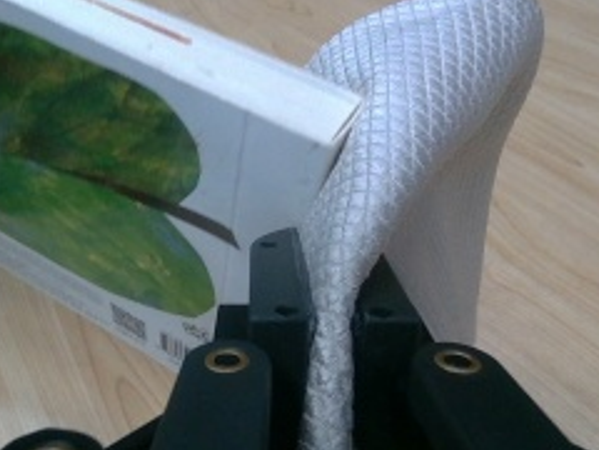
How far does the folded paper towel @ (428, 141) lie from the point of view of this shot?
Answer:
9.1 centimeters.
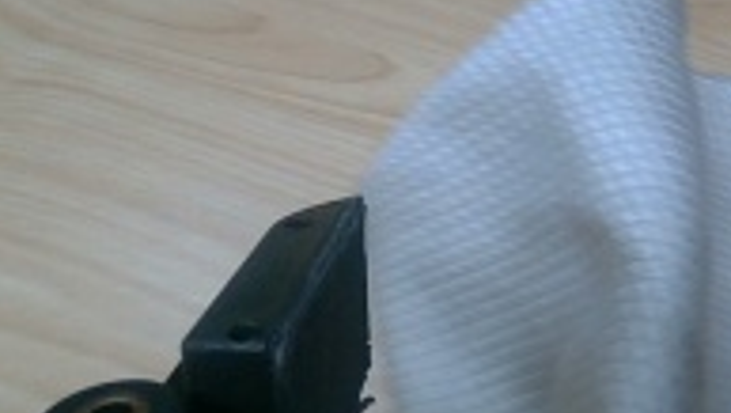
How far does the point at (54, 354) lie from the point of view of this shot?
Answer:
18.2 centimeters.
